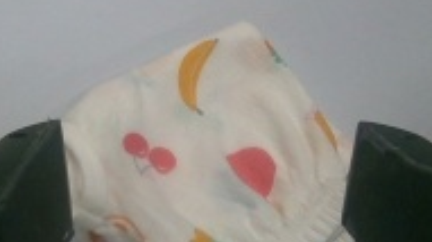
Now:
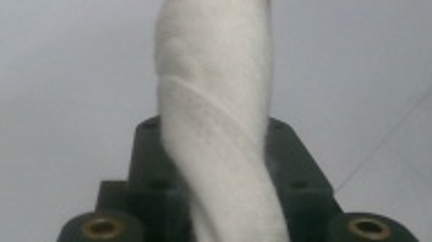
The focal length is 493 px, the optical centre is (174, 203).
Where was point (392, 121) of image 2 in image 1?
out of view
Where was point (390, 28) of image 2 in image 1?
out of view
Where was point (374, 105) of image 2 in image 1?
out of view
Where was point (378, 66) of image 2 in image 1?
out of view
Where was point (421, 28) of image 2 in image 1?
out of view
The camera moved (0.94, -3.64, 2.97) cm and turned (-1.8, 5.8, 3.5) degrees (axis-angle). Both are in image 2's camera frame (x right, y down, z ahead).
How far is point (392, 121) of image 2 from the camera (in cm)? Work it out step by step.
Same point in image 1: out of view, so can't triangulate
Depth by eye ≈ 30.9 cm
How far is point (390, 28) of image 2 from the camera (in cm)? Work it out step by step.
Same point in image 1: out of view, so can't triangulate
Depth by eye ≈ 34.6 cm
